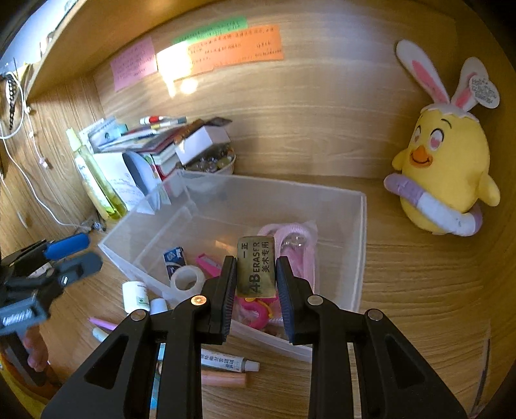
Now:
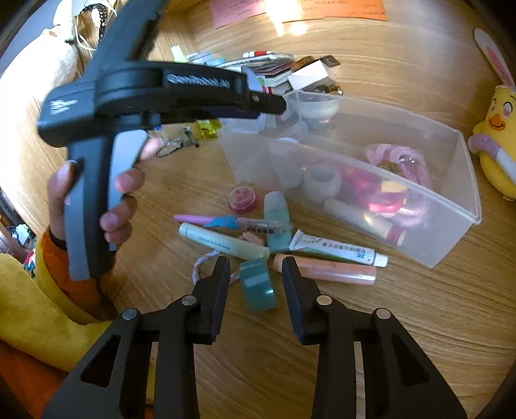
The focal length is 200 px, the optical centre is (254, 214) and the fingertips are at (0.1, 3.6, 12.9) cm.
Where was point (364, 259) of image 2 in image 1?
[233, 368]
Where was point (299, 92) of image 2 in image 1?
[182, 172]
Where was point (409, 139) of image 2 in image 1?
[301, 209]
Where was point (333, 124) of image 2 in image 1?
[225, 194]
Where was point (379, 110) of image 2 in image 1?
[266, 184]
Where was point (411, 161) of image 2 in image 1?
[298, 244]
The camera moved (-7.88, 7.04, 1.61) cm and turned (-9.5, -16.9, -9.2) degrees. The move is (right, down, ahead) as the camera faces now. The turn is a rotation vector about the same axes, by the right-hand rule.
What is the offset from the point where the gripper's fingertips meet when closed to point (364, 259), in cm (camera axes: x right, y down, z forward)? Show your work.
Same point in image 1: (233, 368)
Lens distortion: too large to triangulate
Depth by eye ≈ 13.5 cm
Right of the camera ≈ 8.5 cm
Down from the camera ≈ 3.5 cm
Offset = (right, down, depth) − fingertips = (8.5, 3.5, 13.5) − (0.1, 3.6, 12.9) = (8.4, -0.1, 0.6) cm
Is that point where the fingertips would close? no
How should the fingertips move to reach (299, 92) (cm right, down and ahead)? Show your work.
Same point in image 1: (182, 172)
Lens distortion: too large to triangulate
Depth by eye ≈ 26.0 cm
Right of the camera ≈ 6.9 cm
Down from the camera ≈ -18.6 cm
Offset = (right, down, depth) − fingertips = (6.9, -18.6, 26.0) − (0.1, 3.6, 12.9) = (6.8, -22.2, 13.1) cm
Is that point where the fingertips would close? no
